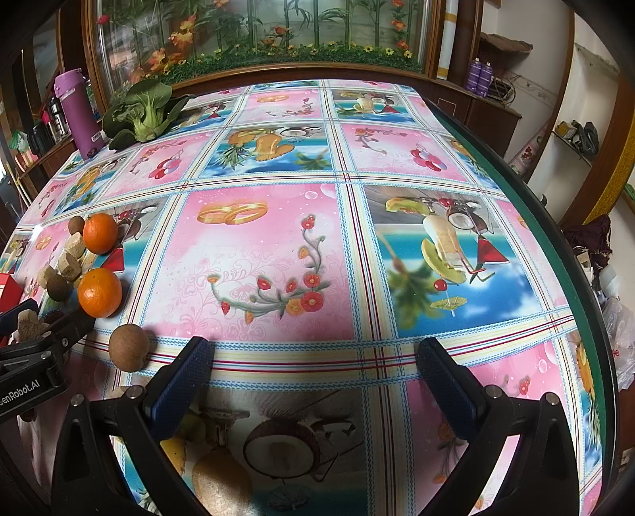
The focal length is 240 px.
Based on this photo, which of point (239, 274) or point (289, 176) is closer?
point (239, 274)

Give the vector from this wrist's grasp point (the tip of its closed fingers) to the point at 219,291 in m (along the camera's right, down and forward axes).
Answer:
(-0.055, -0.023, 0.001)

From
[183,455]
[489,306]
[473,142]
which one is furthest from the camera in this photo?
[473,142]

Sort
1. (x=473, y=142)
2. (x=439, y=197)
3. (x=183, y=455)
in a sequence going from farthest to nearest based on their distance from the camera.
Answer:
(x=473, y=142) > (x=439, y=197) > (x=183, y=455)

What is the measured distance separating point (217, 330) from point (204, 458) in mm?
67

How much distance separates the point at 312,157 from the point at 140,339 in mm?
205

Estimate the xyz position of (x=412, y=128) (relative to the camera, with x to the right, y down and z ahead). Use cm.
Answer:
(13.5, -19.4, 28.0)

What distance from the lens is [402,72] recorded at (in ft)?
2.754

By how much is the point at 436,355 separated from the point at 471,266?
8.6 cm

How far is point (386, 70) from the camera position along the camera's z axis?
0.834 m

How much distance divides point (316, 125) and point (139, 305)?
273mm

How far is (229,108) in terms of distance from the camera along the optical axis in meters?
0.328

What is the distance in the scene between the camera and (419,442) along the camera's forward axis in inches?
3.27

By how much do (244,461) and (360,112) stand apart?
1.311 ft

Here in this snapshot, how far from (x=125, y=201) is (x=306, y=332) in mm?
222

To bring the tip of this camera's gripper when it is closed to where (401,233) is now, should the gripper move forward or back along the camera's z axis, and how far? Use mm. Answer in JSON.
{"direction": "forward", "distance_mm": 29}

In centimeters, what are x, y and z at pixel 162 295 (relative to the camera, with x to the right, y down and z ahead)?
(-9.3, 1.6, 12.8)

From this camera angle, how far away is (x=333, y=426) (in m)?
0.090

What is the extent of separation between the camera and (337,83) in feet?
1.191

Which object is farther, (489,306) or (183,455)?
(489,306)

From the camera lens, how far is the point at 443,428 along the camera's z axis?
0.086 metres

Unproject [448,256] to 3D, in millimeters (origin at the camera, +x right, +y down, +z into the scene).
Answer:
(90, -8, 147)

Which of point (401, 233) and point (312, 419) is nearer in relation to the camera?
point (312, 419)

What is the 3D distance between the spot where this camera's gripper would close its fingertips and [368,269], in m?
0.049

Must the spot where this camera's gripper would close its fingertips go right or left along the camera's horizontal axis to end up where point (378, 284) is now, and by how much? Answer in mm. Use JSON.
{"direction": "right", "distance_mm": 35}

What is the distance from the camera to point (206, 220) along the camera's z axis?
164 millimetres

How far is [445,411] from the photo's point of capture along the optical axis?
0.238 feet
